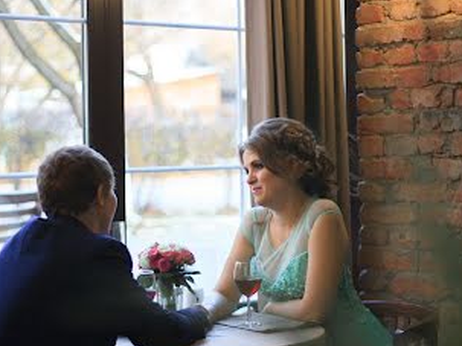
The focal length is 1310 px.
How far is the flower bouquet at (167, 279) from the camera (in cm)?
414.8
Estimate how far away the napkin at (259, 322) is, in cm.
414.5
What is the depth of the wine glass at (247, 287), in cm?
400.0
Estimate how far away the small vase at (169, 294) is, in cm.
418.4
